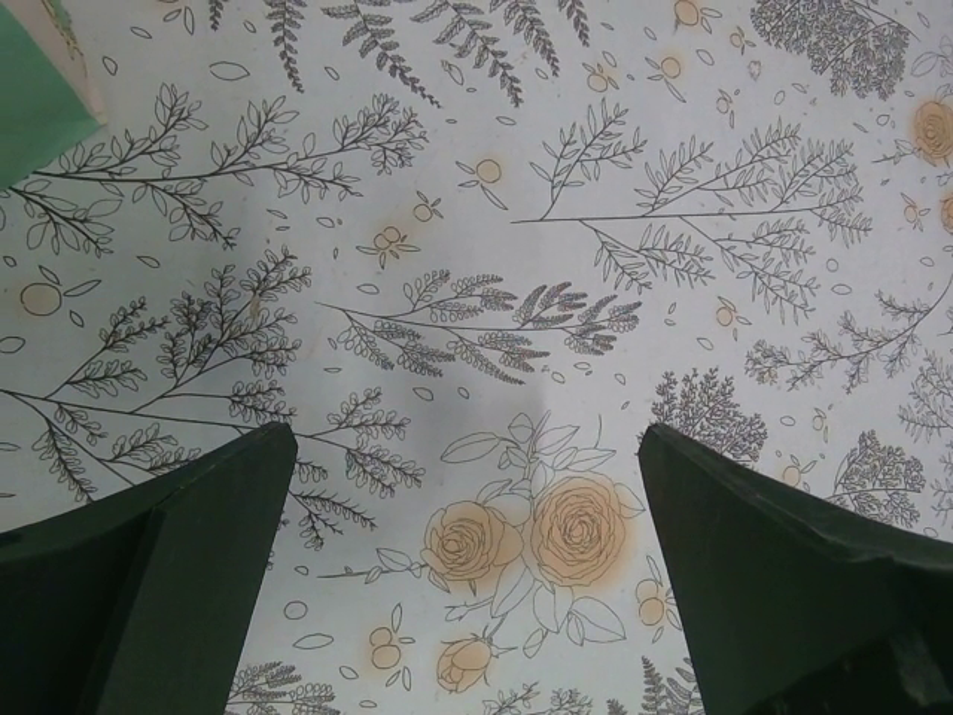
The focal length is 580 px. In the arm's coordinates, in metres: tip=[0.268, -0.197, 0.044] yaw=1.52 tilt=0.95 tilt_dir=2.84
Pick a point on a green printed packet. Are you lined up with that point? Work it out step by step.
Green printed packet: pixel (51, 105)
Where the gripper would land if lowered vertically: (427, 427)
Error right in the picture ≈ -0.098 m
Error up in the picture ≈ 0.080 m
Picture right, in the arm's axes = (cos(yaw), sin(yaw)) = (cos(1.52), sin(1.52)) = (0.051, 0.999)
Picture up, in the arm's axes = (-sin(yaw), cos(yaw)) = (-0.999, 0.051)
Move = error right × picture right + error up × picture up = -0.098 × (0.051, 0.999) + 0.080 × (-0.999, 0.051) = (-0.085, -0.094) m
Goal = tip + move = (0.268, -0.197) + (-0.085, -0.094) = (0.183, -0.291) m
Length of the move = √((-0.085)² + (-0.094)²) = 0.127 m
Lined up (within 0.02 m)? 0.127 ≥ 0.02, so no
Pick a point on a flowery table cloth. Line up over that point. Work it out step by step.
Flowery table cloth: pixel (471, 239)
Where the gripper would land if lowered vertically: (427, 427)
Error right in the picture ≈ 0.015 m
Error up in the picture ≈ 0.062 m
Picture right, in the arm's axes = (cos(yaw), sin(yaw)) = (cos(1.52), sin(1.52)) = (0.051, 0.999)
Picture up, in the arm's axes = (-sin(yaw), cos(yaw)) = (-0.999, 0.051)
Move = error right × picture right + error up × picture up = 0.015 × (0.051, 0.999) + 0.062 × (-0.999, 0.051) = (-0.061, 0.018) m
Goal = tip + move = (0.268, -0.197) + (-0.061, 0.018) = (0.207, -0.179) m
Length of the move = √((-0.061)² + 0.018²) = 0.064 m
Lined up before moving (within 0.02 m)? 0.064 ≥ 0.02, so no
